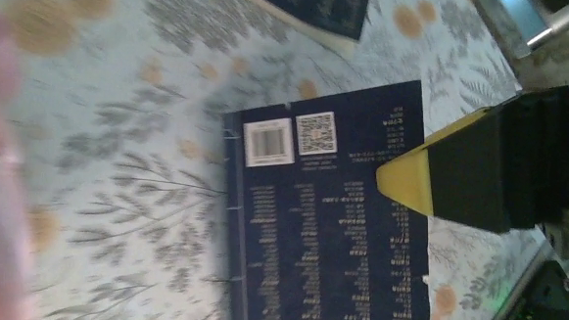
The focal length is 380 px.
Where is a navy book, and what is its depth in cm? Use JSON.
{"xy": [328, 255], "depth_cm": 24.0}
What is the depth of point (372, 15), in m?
0.400
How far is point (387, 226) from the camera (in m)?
0.223
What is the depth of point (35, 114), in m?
0.248
